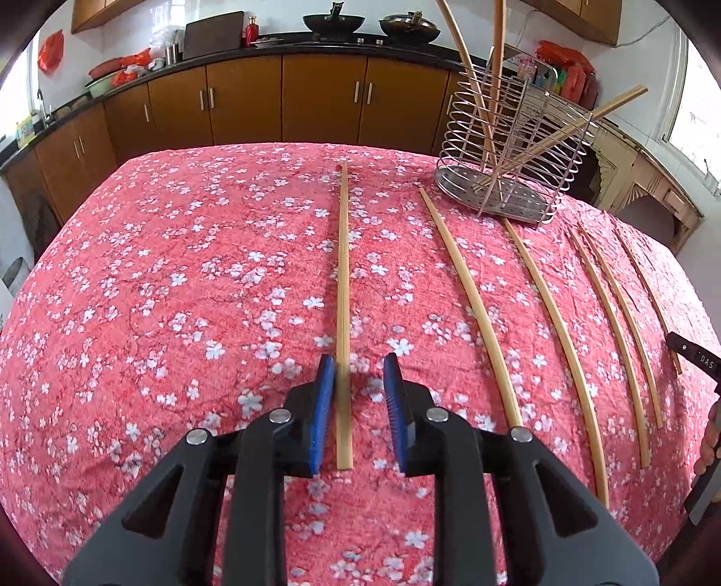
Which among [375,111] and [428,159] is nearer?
[428,159]

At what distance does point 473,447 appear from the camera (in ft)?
0.200

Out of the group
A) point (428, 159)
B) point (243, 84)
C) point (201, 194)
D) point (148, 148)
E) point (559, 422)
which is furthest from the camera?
point (148, 148)

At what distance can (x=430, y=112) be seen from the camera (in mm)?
1049

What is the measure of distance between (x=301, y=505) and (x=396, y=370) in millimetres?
68

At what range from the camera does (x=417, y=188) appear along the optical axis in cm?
24.3

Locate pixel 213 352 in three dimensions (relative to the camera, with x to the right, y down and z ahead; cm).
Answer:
(-7.2, 2.9, 12.2)

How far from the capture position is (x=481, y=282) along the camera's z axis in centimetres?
17.3

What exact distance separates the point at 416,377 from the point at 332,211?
13.6 centimetres

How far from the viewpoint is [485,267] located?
18.4 cm

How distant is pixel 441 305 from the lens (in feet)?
0.514

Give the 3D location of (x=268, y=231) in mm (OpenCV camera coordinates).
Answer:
(-63, -43, 183)

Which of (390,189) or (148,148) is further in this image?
(148,148)

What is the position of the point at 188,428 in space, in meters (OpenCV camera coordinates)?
(-0.076, 0.061, 0.096)

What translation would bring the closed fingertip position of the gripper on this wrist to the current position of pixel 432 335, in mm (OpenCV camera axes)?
(39, -12, 13)

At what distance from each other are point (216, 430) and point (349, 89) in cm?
128.4

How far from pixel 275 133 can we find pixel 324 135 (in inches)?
9.22

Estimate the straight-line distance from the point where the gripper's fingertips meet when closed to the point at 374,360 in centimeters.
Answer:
0.8

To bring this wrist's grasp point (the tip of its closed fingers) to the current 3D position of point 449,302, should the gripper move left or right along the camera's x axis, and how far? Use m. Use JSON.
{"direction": "right", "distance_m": 0.053}

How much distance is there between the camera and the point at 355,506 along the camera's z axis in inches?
3.41

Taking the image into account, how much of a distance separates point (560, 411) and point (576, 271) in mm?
150

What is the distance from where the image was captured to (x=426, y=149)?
1.210m

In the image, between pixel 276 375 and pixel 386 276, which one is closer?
pixel 276 375

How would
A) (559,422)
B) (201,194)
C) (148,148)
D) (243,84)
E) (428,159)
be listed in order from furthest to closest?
1. (148,148)
2. (243,84)
3. (428,159)
4. (201,194)
5. (559,422)

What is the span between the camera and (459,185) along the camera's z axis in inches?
9.56

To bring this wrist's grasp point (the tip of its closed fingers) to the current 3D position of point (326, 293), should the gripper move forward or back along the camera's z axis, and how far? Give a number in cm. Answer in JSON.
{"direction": "forward", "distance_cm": 2.3}
